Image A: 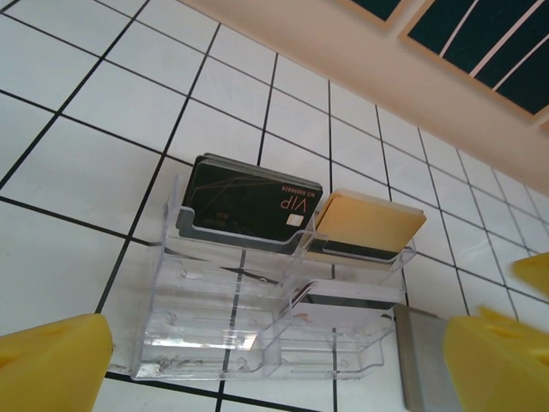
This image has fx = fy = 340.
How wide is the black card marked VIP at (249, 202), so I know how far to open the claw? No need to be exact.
My estimate is 2 in.
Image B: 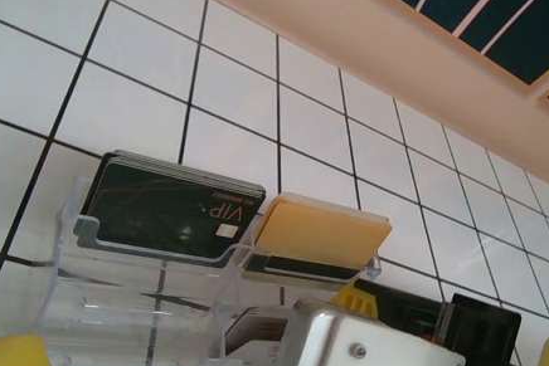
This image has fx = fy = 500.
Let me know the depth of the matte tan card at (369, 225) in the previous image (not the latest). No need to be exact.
It's 10 in away.
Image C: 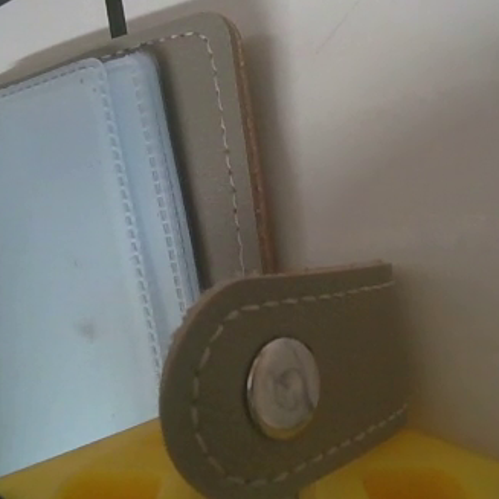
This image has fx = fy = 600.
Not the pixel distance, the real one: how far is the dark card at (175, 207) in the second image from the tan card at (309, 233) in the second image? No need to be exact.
About 3 in.
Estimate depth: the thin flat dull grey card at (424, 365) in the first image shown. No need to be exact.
13 in.
